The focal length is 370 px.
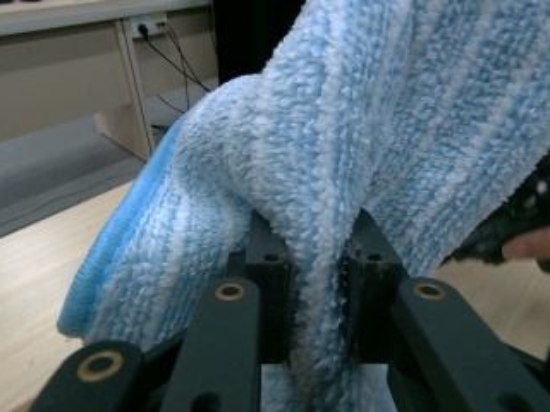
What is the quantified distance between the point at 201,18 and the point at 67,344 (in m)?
1.676

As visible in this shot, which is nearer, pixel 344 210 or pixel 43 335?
pixel 344 210

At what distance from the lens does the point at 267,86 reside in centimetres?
9.3

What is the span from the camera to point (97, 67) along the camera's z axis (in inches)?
58.31

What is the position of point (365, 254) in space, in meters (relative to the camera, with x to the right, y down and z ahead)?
(0.019, 0.010, 0.079)

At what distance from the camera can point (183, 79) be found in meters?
1.769

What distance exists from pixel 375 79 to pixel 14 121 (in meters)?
1.615

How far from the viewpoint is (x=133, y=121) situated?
5.735 ft

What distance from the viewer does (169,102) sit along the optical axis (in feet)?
7.404

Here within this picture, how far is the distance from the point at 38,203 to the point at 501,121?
6.001 feet

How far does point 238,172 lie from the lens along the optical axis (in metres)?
0.095

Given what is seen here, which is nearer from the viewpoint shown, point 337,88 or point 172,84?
point 337,88

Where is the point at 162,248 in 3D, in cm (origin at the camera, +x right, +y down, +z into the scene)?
(-3.1, 1.2, 10.3)

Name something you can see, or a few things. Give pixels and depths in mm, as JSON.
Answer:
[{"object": "cloth", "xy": [360, 155], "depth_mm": 90}]

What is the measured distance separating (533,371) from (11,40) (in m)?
1.606

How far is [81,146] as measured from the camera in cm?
201.5

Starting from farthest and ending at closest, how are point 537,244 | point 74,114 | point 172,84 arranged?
point 172,84
point 74,114
point 537,244

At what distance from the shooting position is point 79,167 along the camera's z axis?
183.5cm
